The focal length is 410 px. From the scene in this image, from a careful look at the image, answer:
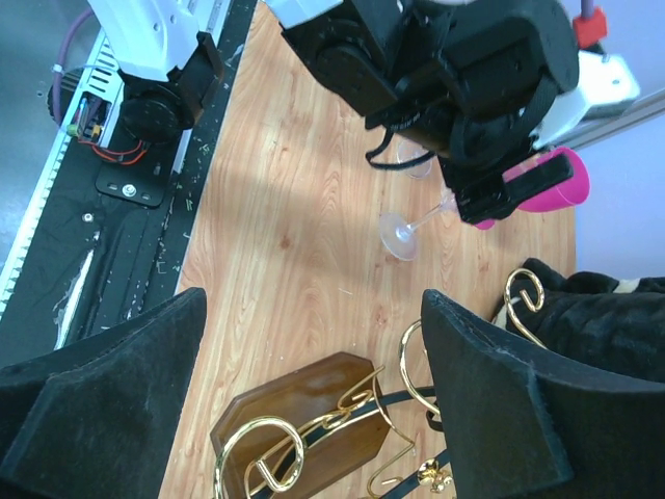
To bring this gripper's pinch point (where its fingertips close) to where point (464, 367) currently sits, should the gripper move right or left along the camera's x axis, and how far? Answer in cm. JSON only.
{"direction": "right", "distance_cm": 4.1}

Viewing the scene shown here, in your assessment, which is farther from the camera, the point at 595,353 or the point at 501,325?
the point at 501,325

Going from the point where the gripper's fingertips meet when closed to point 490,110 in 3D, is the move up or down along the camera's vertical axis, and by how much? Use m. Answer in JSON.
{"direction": "up", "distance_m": 0.107}

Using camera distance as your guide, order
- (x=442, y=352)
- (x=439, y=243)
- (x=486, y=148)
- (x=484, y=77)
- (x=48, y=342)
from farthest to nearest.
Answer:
1. (x=439, y=243)
2. (x=48, y=342)
3. (x=486, y=148)
4. (x=484, y=77)
5. (x=442, y=352)

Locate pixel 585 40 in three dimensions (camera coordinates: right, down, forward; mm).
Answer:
(185, -150, 290)

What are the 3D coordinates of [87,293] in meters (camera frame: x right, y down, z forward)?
(-0.249, 0.048, 0.414)

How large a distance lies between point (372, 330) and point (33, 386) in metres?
0.51

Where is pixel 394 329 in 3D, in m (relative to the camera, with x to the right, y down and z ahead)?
(0.092, 0.116, 0.572)

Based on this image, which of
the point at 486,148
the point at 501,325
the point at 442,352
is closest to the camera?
the point at 442,352

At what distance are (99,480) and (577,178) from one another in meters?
0.66

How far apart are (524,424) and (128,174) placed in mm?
473

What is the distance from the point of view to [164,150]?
474 mm

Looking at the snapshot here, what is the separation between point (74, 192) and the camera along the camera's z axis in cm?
42.6

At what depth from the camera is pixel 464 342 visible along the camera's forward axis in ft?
0.34

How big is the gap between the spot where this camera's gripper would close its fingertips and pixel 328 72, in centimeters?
17.7

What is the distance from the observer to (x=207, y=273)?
1.555ft

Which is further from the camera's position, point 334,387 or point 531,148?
point 334,387

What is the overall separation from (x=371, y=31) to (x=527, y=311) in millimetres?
473

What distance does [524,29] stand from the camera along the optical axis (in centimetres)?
22.2

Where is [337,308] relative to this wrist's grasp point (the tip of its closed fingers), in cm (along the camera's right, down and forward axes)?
(1.7, 6.2, 39.0)

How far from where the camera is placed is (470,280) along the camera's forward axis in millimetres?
655

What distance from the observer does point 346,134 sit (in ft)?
1.99

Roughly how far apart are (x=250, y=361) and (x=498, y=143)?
1.148 ft

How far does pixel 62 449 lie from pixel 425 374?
56.1cm

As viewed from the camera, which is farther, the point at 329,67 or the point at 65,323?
the point at 65,323

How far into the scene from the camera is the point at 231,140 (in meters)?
0.52

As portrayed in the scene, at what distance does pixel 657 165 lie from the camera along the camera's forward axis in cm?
70.5
